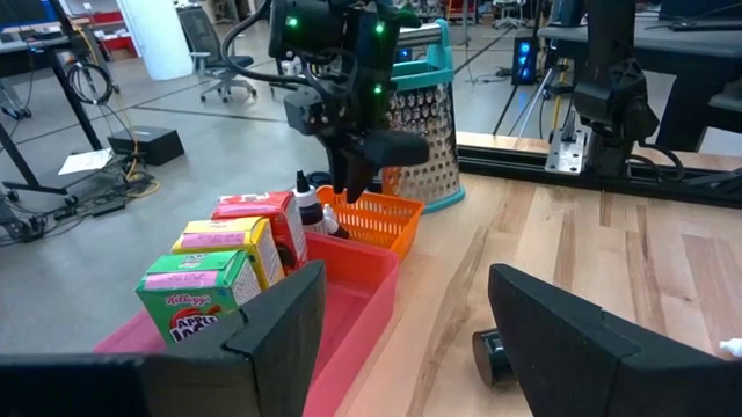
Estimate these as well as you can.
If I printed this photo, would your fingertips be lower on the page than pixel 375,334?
No.

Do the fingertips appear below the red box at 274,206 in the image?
Yes.

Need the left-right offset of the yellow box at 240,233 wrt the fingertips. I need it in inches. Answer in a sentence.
The left/right displacement of the yellow box at 240,233 relative to the tool tip is 4.8in left.

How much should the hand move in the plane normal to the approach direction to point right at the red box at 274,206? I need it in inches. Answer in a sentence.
To line the gripper up with the red box at 274,206 in its own frame, it should move 4.1in left and 2.3in down.

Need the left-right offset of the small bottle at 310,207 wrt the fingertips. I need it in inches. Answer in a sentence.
The left/right displacement of the small bottle at 310,207 relative to the tool tip is 3.3in left.

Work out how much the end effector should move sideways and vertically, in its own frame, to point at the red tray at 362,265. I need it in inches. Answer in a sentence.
The alignment correction needed for the red tray at 362,265 in the gripper frame is 0.9in left and 5.2in down.

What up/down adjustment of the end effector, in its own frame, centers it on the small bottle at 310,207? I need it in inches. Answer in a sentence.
The gripper's vertical error to the small bottle at 310,207, expressed in its own frame, is 3.4in down.

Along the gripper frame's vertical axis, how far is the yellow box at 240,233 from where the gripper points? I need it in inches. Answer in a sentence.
The up/down move of the end effector in its own frame that lines it up with the yellow box at 240,233 is 2.6in down.

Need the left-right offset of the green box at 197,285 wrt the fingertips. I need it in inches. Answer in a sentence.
The left/right displacement of the green box at 197,285 relative to the tool tip is 5.4in left.

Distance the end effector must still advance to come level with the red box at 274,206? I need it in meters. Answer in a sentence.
Only counting the approach direction, the red box at 274,206 is forward of the fingertip plane by 0.232m.

